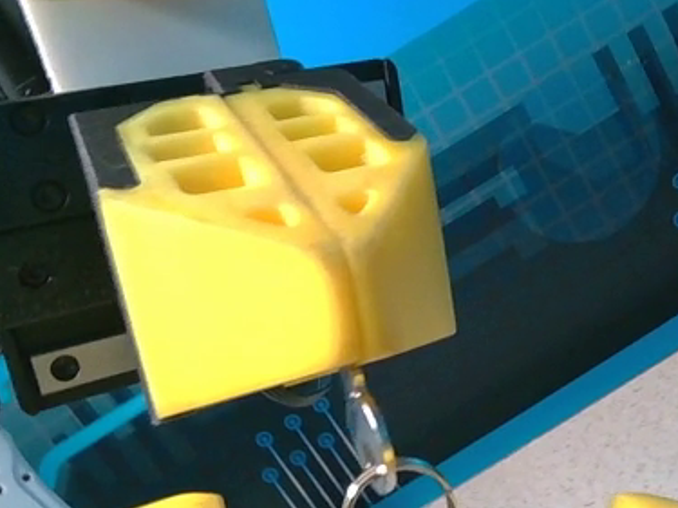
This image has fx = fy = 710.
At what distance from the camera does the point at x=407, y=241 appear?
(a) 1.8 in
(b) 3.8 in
(b) 3.8 in
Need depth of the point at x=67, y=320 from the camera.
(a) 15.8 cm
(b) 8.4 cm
(a) 15.8 cm
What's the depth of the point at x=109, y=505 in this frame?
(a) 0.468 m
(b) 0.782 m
(b) 0.782 m
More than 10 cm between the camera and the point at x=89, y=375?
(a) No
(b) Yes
(b) Yes
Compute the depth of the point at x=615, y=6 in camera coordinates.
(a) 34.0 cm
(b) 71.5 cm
(b) 71.5 cm
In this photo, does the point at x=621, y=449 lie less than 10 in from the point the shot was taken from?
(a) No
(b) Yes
(a) No
